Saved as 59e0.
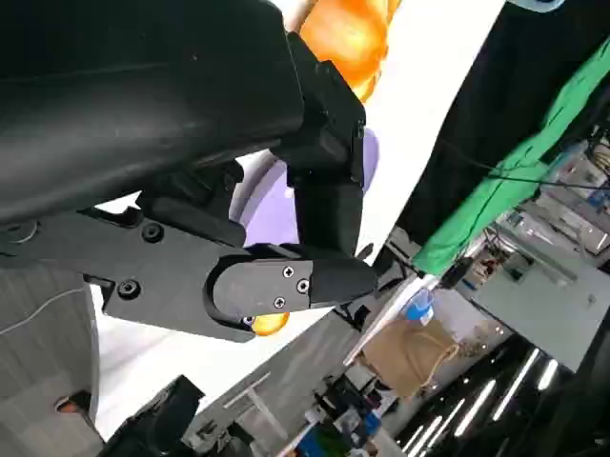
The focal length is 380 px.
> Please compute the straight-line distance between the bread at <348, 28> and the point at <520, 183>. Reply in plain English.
The straight-line distance between the bread at <348, 28> and the point at <520, 183> is 904 millimetres.
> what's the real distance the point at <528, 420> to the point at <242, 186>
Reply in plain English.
Measured point to point, the point at <528, 420> and the point at <242, 186> are 5238 millimetres apart.
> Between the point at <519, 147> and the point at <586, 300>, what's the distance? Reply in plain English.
The real-world distance between the point at <519, 147> and the point at <586, 300> is approximately 898 millimetres.
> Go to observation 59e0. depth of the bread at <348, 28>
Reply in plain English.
The photo places the bread at <348, 28> at a depth of 240 millimetres.
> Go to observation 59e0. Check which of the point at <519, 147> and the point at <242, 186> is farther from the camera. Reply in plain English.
Measured from the camera, the farther of the point at <519, 147> and the point at <242, 186> is the point at <519, 147>.
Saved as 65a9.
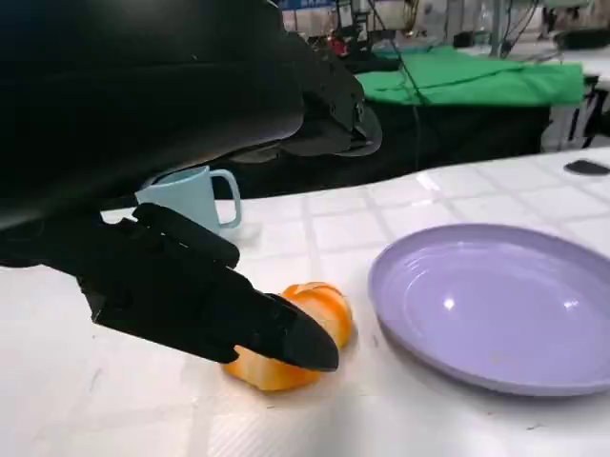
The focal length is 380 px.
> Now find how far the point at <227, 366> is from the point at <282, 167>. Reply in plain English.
The real-world distance between the point at <282, 167> and the point at <227, 366> is approximately 528 millimetres.
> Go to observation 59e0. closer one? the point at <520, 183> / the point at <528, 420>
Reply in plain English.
Of the point at <520, 183> and the point at <528, 420>, the lower depth value goes to the point at <520, 183>.
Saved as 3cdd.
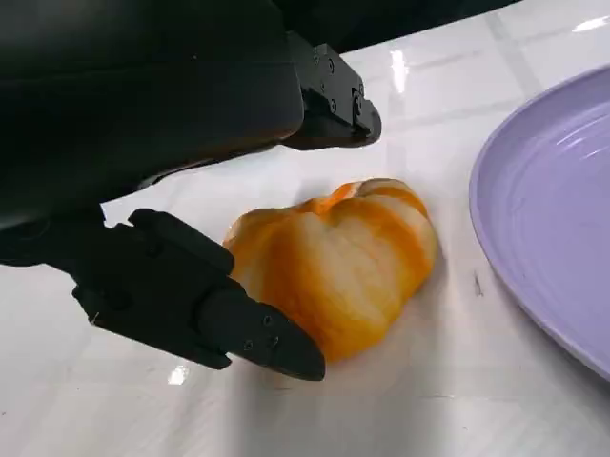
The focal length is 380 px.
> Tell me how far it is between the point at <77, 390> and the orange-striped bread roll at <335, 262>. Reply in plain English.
distance from the point at <77, 390> to the orange-striped bread roll at <335, 262> is roughly 158 millimetres
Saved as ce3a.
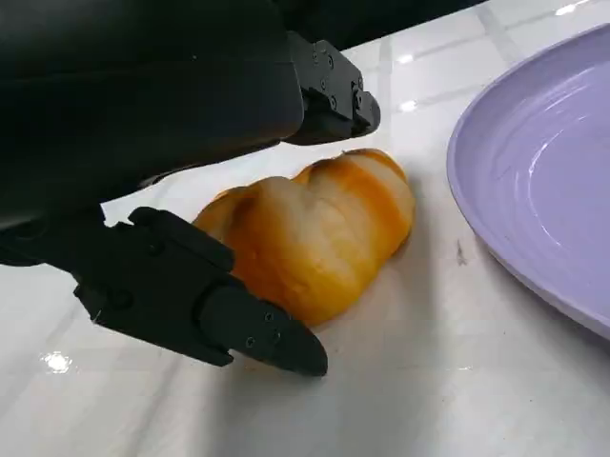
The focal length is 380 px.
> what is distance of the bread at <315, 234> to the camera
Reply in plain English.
The range from the camera to the bread at <315, 234> is 133 millimetres.
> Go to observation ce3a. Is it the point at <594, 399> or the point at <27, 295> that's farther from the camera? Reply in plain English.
Of the two, the point at <594, 399> and the point at <27, 295>, the farther is the point at <27, 295>.
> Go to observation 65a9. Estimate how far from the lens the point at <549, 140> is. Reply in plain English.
Looking through the camera, the point at <549, 140> is about 779 millimetres away.
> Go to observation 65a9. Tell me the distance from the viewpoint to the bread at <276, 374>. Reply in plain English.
Seen from the camera, the bread at <276, 374> lies at a depth of 243 millimetres.
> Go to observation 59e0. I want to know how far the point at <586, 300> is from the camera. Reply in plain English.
The depth of the point at <586, 300> is 1282 millimetres.
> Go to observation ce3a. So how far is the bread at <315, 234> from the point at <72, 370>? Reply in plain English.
In the real scene, the bread at <315, 234> and the point at <72, 370> are separated by 144 millimetres, point to point.
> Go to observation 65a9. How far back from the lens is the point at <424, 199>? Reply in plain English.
The camera sees the point at <424, 199> at a depth of 500 millimetres.
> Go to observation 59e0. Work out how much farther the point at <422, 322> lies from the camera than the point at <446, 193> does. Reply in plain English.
Relative to the camera, the point at <422, 322> is deeper than the point at <446, 193> by 563 millimetres.
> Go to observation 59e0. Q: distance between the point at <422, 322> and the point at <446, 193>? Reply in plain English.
Going straight from the point at <422, 322> to the point at <446, 193> covers 720 millimetres.
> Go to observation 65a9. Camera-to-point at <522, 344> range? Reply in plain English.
The point at <522, 344> appears at a camera distance of 265 millimetres.
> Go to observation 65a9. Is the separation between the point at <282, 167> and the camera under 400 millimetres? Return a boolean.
False
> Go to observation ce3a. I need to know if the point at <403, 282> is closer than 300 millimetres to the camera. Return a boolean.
True
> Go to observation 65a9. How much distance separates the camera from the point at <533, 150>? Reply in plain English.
The point at <533, 150> lies at roughly 784 millimetres from the camera.
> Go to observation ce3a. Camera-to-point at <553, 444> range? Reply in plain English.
The camera depth at the point at <553, 444> is 93 millimetres.
